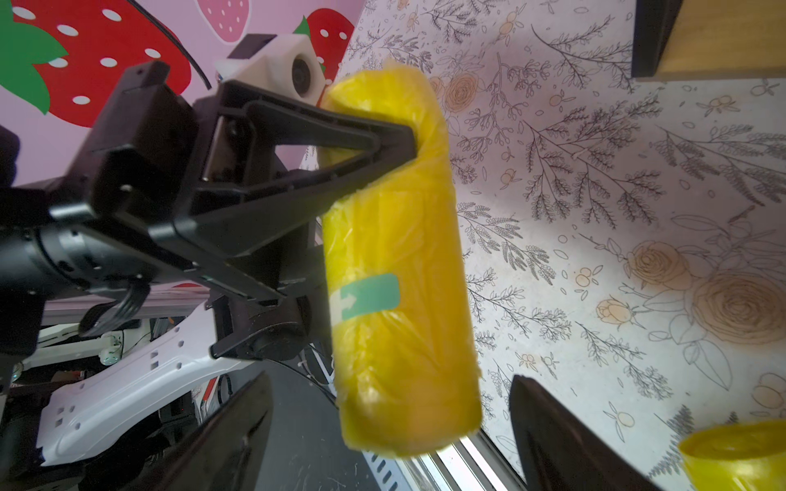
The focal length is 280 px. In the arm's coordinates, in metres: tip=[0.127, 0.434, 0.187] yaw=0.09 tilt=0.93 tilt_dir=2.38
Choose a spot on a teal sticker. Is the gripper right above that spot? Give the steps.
Teal sticker: at (369, 295)
Spot straight below the gripper: (531, 340)
Offset right in the image ≈ -0.006 m
Offset up in the image ≈ 0.033 m
Image right, in the arm's axes = (cos(yaw), sin(yaw)) = (cos(0.09), sin(0.09)) = (0.996, 0.090)
Image up, in the arm's axes = (-sin(yaw), cos(yaw)) = (-0.090, 0.996)
Move = offset right × image right + offset up × image up = -0.006 × (0.996, 0.090) + 0.033 × (-0.090, 0.996) = (-0.009, 0.032) m
New position = tip + move = (0.127, 0.434) + (-0.009, 0.032) = (0.118, 0.466) m
Length of the move = √((-0.009)² + 0.032²) = 0.033 m
Lined up (within 0.02 m)? 0.033 ≥ 0.02, so no
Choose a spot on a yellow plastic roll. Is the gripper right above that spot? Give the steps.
Yellow plastic roll: at (410, 346)
Spot straight below the gripper: (531, 340)
Offset right in the image ≈ 0.006 m (as if seen from straight overhead; perspective puts the point's pixel left of the landing spot)
Offset up in the image ≈ 0.015 m (as if seen from straight overhead; perspective puts the point's pixel below the landing spot)
Image right, in the arm's axes = (cos(yaw), sin(yaw)) = (cos(0.09), sin(0.09)) = (0.996, 0.090)
Image up, in the arm's axes = (-sin(yaw), cos(yaw)) = (-0.090, 0.996)
Move = offset right × image right + offset up × image up = 0.006 × (0.996, 0.090) + 0.015 × (-0.090, 0.996) = (0.005, 0.015) m
New position = tip + move = (0.127, 0.434) + (0.005, 0.015) = (0.132, 0.449) m
Length of the move = √(0.005² + 0.015²) = 0.016 m
Lined up (within 0.02 m)? 0.016 < 0.02, so yes
